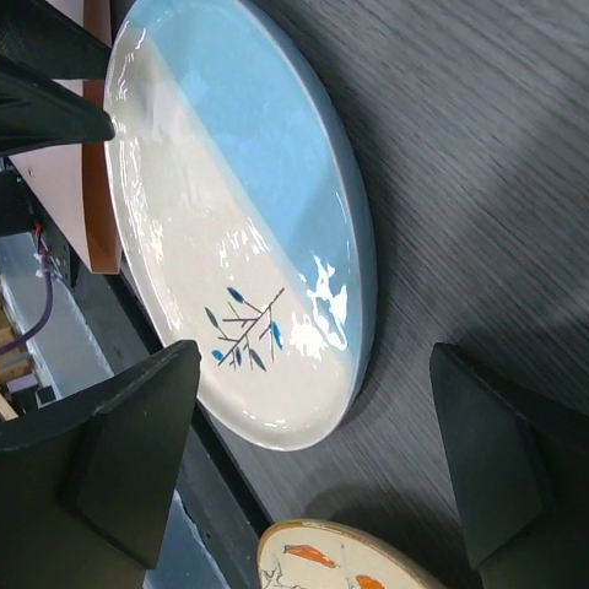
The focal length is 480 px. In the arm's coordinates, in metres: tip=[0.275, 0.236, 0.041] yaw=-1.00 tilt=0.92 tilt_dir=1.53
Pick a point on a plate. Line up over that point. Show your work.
Plate: pixel (210, 209)
Where the gripper would land: (357, 332)
Gap right in the picture ≈ -0.096 m
Gap up in the picture ≈ 0.025 m
Picture right, in the arm's axes = (cos(yaw), sin(yaw)) = (cos(-1.00), sin(-1.00)) = (0.540, -0.841)
Picture up, in the arm's axes = (-sin(yaw), cos(yaw)) = (0.841, 0.540)
Move = gap right × picture right + gap up × picture up = -0.096 × (0.540, -0.841) + 0.025 × (0.841, 0.540) = (-0.031, 0.094) m
New position = tip + move = (0.275, 0.236) + (-0.031, 0.094) = (0.244, 0.330) m
Distance to move = √((-0.031)² + 0.094²) = 0.099 m
Lined up before moving (within 0.02 m)? 0.099 ≥ 0.02, so no
